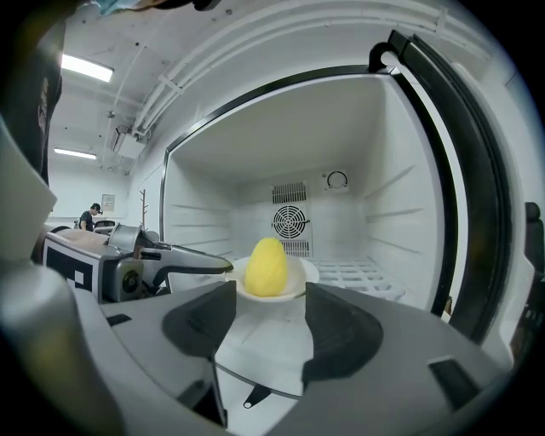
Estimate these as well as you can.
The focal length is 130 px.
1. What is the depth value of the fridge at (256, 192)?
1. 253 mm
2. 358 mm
2
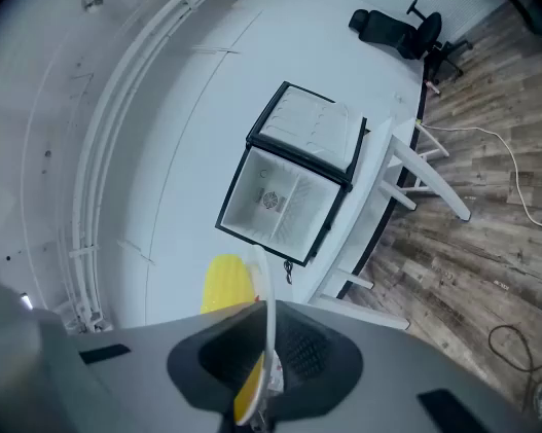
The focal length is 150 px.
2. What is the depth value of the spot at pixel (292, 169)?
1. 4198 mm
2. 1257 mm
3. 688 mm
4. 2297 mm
3
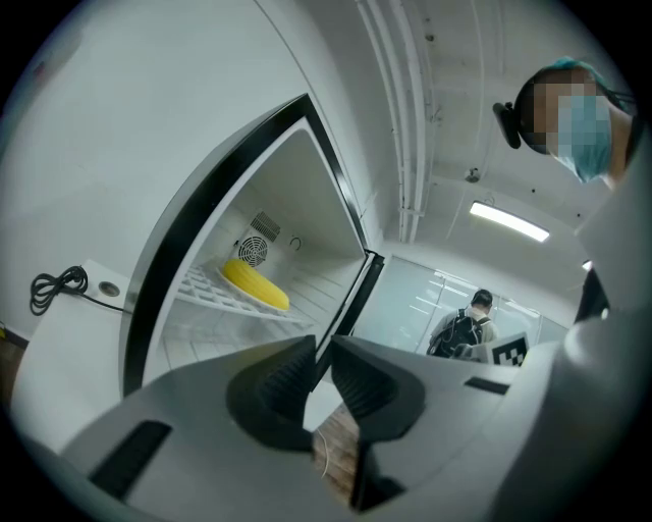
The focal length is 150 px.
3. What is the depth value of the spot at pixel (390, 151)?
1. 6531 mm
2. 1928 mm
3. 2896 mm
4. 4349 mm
2
